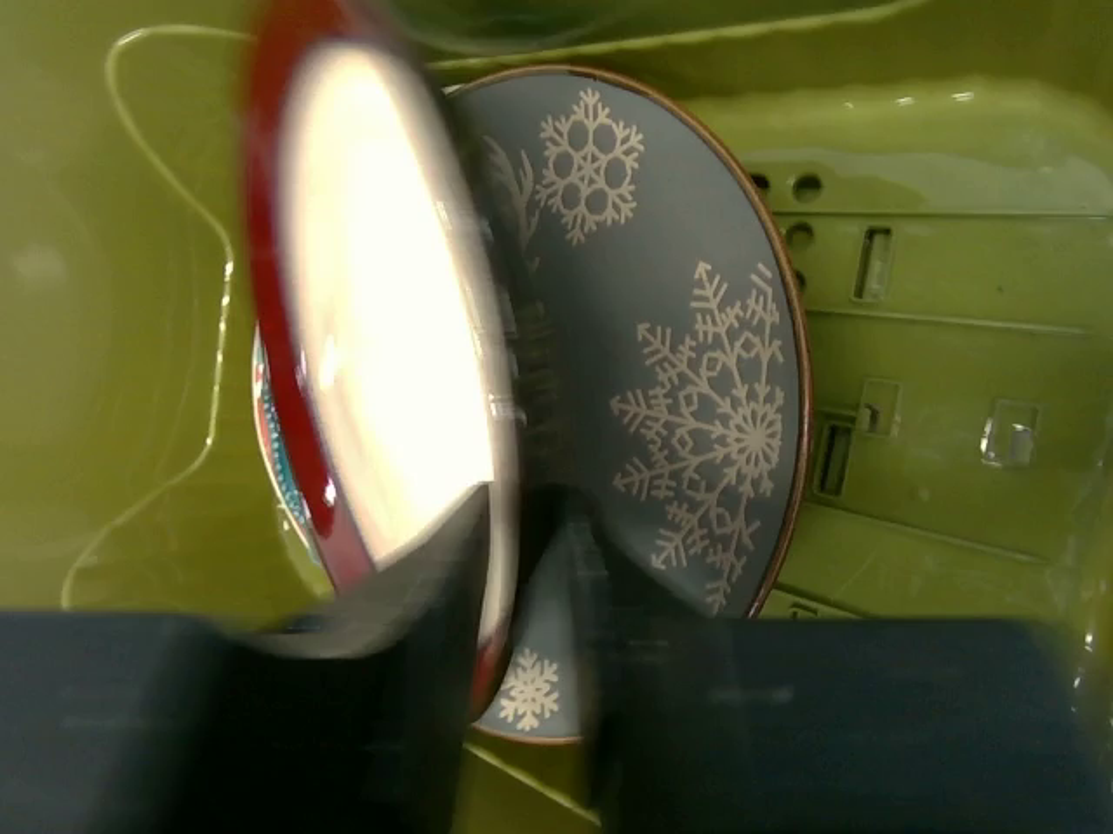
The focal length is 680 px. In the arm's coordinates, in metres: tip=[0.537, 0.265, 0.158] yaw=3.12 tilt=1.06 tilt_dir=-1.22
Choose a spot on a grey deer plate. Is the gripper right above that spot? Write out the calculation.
Grey deer plate: at (647, 235)
Going straight down, the gripper lands at: (604, 497)
Offset right in the picture ≈ 0.015 m
Offset up in the picture ≈ 0.065 m
Picture right, in the arm's axes = (cos(yaw), sin(yaw)) = (cos(3.12), sin(3.12)) = (-1.000, 0.022)
Picture up, in the arm's axes = (-sin(yaw), cos(yaw)) = (-0.022, -1.000)
Move = offset right · picture right + offset up · picture up = 0.015 · (-1.000, 0.022) + 0.065 · (-0.022, -1.000) = (-0.016, -0.065) m
New position = tip + move = (0.537, 0.265) + (-0.016, -0.065) = (0.521, 0.200) m
Length of the move = √((-0.016)² + (-0.065)²) = 0.067 m
Lined up (within 0.02 m)? 0.067 ≥ 0.02, so no
